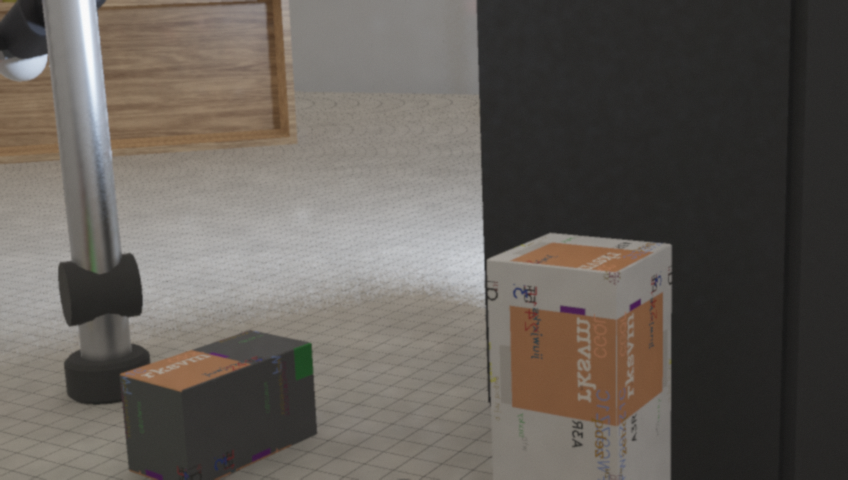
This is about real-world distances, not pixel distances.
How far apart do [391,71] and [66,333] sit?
2.665 m

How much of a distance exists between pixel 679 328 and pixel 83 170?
1.694ft

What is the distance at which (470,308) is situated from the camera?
126.2cm

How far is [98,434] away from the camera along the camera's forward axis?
0.942 metres

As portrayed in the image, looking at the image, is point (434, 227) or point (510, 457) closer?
point (510, 457)

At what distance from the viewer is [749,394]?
694 mm

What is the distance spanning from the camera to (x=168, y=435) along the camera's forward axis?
2.714 ft

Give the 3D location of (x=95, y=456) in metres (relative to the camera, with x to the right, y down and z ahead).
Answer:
(-0.249, 0.164, 0.897)

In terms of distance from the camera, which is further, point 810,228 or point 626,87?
point 626,87

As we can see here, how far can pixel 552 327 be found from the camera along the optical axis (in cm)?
60.4

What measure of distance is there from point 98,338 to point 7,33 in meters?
0.371

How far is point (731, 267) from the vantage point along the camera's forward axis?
27.27 inches

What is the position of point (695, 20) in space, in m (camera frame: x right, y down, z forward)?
(0.158, -0.128, 0.692)

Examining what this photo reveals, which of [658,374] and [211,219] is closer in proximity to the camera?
[658,374]

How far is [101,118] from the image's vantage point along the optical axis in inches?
38.88

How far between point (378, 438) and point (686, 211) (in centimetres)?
32.0

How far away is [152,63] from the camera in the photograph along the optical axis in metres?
2.721

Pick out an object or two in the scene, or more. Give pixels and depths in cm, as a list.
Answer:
- box (218, 407): 83.7 cm
